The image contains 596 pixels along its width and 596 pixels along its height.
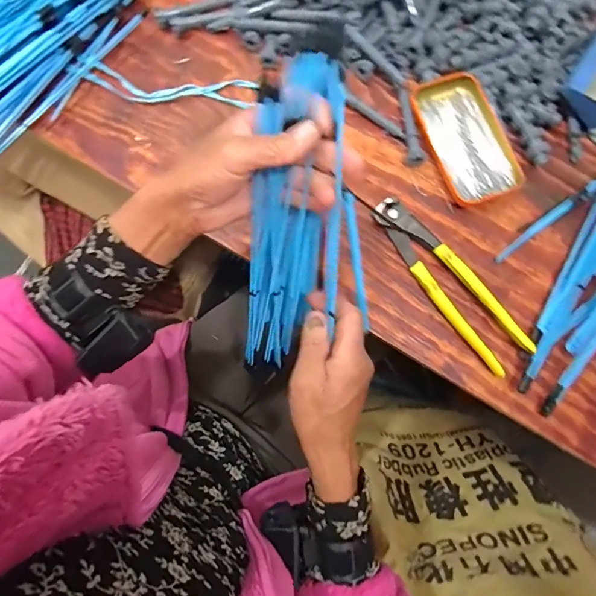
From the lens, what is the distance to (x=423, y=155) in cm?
46.1

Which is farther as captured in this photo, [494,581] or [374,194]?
[494,581]

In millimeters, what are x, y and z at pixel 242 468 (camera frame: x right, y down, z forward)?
(-61, 187, 469)

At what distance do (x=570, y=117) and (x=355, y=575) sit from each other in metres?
0.521

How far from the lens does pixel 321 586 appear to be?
13.97 inches

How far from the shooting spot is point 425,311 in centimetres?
43.9

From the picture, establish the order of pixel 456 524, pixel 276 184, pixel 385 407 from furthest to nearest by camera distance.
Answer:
pixel 385 407 → pixel 456 524 → pixel 276 184

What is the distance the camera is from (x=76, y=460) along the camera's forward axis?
167 millimetres

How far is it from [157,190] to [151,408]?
26.4 cm

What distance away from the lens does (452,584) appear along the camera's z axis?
538 mm

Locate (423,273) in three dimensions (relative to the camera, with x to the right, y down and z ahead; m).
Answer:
(0.129, -0.025, 0.438)

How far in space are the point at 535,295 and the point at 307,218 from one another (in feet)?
0.882

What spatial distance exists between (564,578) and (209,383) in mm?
509

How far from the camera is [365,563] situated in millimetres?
360

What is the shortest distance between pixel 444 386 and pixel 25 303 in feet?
3.296

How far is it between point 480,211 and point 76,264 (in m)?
0.404

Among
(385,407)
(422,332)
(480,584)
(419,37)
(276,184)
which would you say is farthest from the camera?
(385,407)

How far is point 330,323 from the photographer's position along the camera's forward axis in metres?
0.363

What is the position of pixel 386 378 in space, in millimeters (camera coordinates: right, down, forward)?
(244, 220, 1171)

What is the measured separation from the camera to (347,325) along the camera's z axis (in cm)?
35.8

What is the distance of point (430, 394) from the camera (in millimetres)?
1146

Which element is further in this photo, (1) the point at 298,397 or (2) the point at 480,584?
(2) the point at 480,584

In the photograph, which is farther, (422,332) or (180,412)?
(180,412)
